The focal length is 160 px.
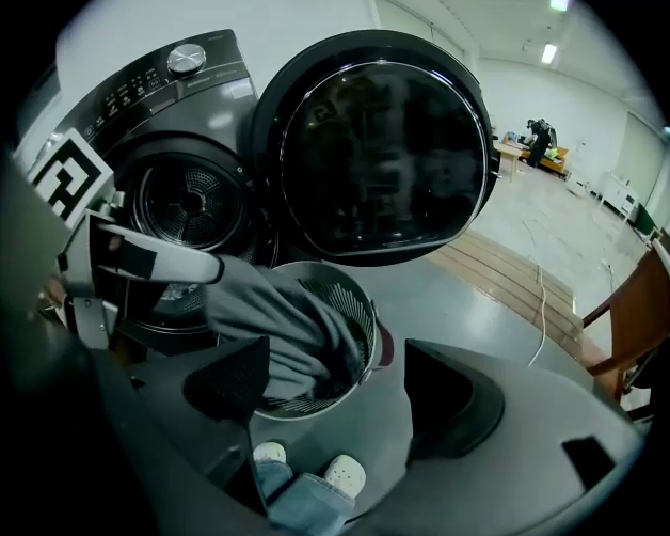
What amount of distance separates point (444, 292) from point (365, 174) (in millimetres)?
561

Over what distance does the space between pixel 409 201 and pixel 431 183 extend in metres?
0.051

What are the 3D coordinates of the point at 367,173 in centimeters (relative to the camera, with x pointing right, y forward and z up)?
(5.2, 23.2, 15.0)

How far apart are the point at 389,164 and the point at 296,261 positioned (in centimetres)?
34.6

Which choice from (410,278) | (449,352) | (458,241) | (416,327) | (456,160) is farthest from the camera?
(458,241)

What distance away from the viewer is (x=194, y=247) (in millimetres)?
635

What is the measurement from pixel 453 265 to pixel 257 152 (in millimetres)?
914

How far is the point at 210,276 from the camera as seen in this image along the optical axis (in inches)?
4.16

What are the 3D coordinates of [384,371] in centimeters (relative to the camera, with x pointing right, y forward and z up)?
(15.3, 44.1, -32.0)

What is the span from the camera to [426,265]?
65.7 centimetres

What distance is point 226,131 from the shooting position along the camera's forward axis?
0.675 ft

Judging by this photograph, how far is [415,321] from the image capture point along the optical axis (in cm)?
51.9

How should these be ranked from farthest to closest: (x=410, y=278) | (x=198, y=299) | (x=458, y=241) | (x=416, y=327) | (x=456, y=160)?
(x=458, y=241) > (x=410, y=278) > (x=416, y=327) > (x=198, y=299) > (x=456, y=160)

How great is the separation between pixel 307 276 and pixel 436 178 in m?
0.365

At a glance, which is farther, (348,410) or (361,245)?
(348,410)

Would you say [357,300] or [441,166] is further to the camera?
[357,300]

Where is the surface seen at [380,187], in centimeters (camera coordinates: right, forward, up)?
(7.6, 24.8, 13.5)

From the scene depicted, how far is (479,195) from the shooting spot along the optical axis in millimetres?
218

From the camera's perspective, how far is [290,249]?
43.6cm

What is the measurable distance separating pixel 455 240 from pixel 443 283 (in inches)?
17.02

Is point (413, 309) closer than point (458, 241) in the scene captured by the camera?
Yes

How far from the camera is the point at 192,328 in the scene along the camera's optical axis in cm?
35.3

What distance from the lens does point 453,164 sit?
0.200 meters
